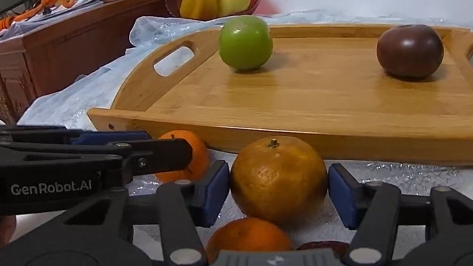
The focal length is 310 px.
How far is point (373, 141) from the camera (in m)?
0.18
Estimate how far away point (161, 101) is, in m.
0.29
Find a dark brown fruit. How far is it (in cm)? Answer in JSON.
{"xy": [410, 51], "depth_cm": 25.5}
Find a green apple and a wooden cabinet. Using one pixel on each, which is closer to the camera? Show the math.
Green apple: at (246, 42), depth ≈ 30.8 cm
Wooden cabinet: at (53, 50), depth ≈ 42.2 cm
Comparison: 30.8 < 42.2
Closer to the camera: green apple
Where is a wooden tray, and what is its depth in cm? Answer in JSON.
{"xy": [322, 99], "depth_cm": 25.9}
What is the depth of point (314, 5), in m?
0.75
